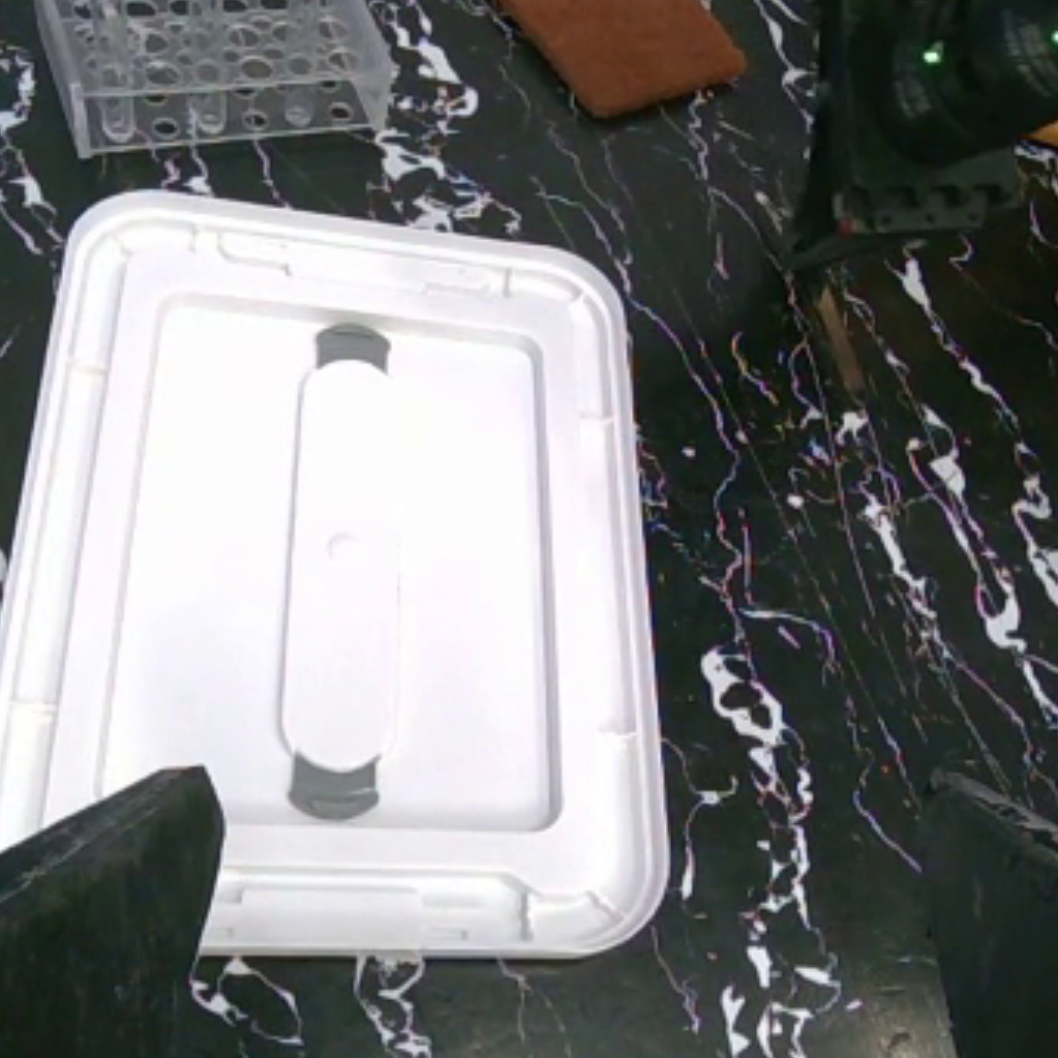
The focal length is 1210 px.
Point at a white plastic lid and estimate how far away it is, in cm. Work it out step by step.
Pixel: (333, 560)
Edges: (15, 546), (651, 641)
Size in the image = sqrt((651 - 15)^2 + (641 - 546)^2) = 643 px
Physical size: about 22.0 cm
Depth = focal length * physical size / size in the image = 1210 * 22.0 / 643 = 41.4 cm
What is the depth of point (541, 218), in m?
0.541
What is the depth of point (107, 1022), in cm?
11.5
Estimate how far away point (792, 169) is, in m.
0.597
